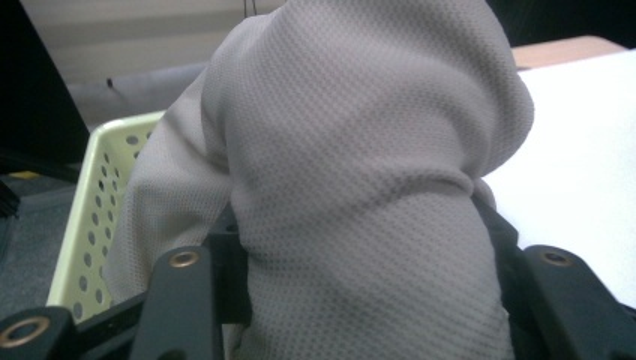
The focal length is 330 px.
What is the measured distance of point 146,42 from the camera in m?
1.203

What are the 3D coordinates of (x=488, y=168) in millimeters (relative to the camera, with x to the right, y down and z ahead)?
(45, -3, 86)

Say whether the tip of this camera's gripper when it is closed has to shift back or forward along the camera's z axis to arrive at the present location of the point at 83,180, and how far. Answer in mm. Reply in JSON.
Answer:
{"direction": "forward", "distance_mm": 92}

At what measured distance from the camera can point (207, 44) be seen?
1.290 metres

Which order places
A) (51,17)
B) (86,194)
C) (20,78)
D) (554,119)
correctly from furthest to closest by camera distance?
(51,17) → (20,78) → (554,119) → (86,194)

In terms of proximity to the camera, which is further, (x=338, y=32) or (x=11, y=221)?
(x=11, y=221)

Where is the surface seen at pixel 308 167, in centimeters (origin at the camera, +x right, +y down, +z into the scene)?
(-0.2, -0.3, 6.8)

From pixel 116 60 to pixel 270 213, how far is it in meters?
1.428

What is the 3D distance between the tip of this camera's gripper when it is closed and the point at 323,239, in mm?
47

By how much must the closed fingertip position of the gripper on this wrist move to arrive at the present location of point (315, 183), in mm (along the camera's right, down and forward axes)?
(-10, -7, -46)

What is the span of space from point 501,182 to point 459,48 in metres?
0.297

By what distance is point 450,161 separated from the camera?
0.073 m

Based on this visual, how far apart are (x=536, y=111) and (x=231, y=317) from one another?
1.527 ft

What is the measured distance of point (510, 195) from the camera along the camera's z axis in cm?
31.3

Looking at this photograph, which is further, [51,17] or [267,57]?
[51,17]

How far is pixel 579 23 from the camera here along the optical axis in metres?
1.171

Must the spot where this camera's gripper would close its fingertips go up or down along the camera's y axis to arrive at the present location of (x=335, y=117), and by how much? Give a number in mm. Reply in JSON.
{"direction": "up", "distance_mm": 20}

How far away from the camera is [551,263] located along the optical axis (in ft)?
0.219

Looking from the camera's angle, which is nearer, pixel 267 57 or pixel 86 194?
pixel 267 57

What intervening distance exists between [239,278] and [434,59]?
0.068 m

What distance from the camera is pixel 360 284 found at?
64 millimetres

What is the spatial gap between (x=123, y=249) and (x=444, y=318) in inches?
4.09

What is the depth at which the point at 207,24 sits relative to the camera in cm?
124.3

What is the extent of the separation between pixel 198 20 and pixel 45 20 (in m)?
0.475

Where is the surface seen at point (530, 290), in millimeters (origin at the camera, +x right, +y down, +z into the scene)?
(42, 22, 64)

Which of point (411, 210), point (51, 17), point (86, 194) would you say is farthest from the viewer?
point (51, 17)

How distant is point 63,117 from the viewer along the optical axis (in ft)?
3.298
